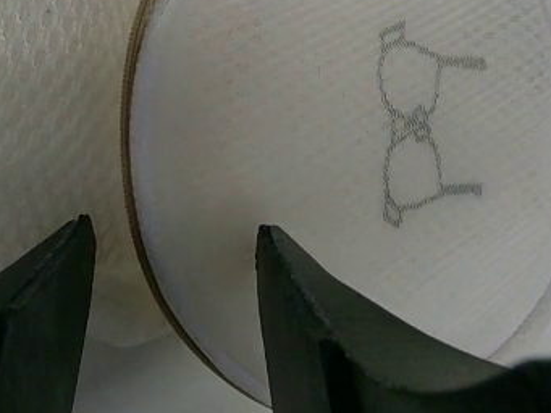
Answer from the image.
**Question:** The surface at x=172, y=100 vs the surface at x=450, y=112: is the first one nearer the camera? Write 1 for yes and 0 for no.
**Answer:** 1

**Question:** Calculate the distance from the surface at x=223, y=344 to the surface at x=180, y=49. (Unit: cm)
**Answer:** 7.2 centimetres.

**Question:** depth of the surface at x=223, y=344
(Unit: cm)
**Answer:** 15.7 centimetres.

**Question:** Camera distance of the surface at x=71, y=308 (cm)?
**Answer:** 12.4 centimetres.

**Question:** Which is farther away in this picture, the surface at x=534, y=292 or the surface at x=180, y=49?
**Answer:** The surface at x=534, y=292.

